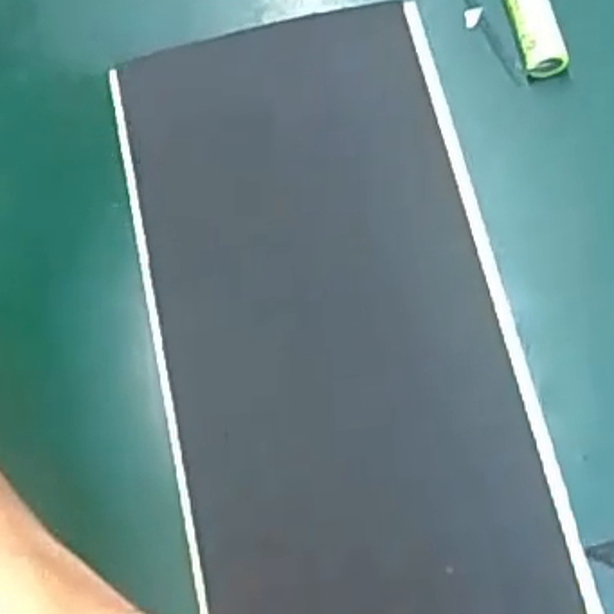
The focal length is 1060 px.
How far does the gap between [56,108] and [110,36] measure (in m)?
0.032

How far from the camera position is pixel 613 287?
0.329 m

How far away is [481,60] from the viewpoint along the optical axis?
35.5 cm

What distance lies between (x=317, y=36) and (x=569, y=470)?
16.4 cm

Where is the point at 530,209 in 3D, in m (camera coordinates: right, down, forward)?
(0.073, -0.032, 0.341)

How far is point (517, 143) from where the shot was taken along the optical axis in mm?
348

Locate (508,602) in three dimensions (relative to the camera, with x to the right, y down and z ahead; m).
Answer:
(0.055, 0.080, 0.293)

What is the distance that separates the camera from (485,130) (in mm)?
348

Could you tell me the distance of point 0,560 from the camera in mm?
245

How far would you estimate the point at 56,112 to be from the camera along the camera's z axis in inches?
14.61

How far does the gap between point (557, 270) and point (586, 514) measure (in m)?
0.076

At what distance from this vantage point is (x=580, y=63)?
0.354 metres

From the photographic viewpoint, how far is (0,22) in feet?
1.276

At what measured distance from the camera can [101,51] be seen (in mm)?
374

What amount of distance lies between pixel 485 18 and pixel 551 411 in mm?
138

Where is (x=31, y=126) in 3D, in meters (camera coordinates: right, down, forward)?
(-0.095, -0.062, 0.371)
